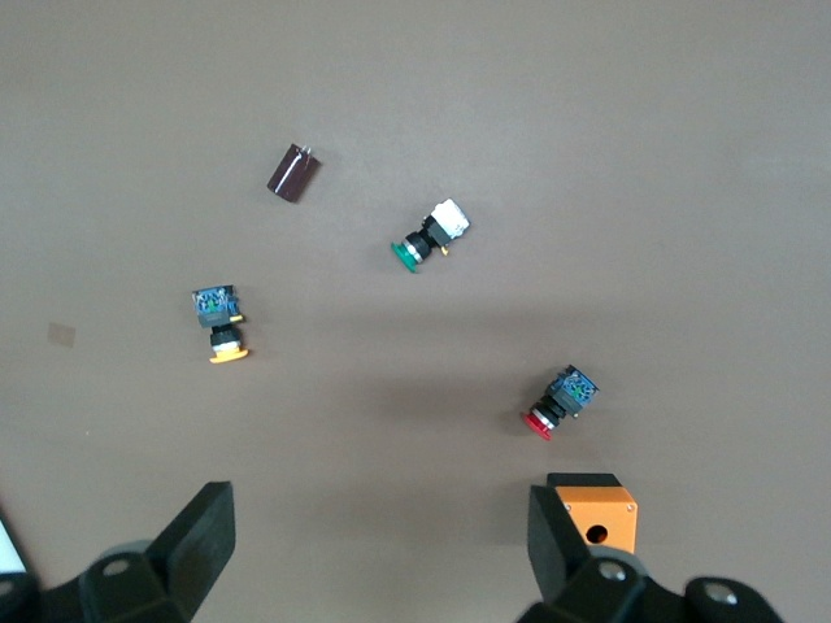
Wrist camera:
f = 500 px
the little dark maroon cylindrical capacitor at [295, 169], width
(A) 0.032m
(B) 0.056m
A
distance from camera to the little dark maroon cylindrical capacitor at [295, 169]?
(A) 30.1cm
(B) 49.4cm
B
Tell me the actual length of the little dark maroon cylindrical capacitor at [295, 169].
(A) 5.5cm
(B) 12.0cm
A
